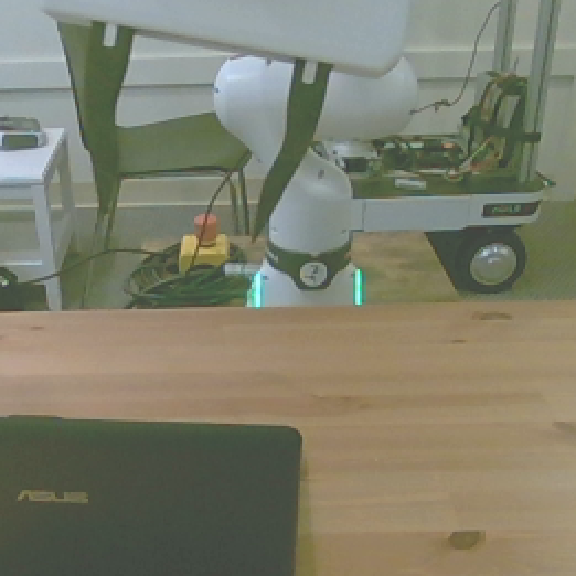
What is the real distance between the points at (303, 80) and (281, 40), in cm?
2.3
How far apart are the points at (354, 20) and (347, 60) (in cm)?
1.9
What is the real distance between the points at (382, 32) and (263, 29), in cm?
6.0
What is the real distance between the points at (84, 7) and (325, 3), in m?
0.123
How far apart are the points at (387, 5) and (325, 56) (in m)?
0.038
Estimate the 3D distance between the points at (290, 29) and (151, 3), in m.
0.072
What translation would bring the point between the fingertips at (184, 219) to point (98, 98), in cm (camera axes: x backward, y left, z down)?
2.0, 4.6, -6.1
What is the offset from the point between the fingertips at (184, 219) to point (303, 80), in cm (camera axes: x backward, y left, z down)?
3.2, -6.2, -6.6
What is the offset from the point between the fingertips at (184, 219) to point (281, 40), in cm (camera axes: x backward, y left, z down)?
4.1, -4.9, -8.4
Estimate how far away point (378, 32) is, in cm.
43.4
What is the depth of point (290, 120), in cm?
45.4
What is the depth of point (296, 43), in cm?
44.0
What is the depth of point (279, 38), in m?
0.440
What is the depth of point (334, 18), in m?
0.435
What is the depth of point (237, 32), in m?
0.441
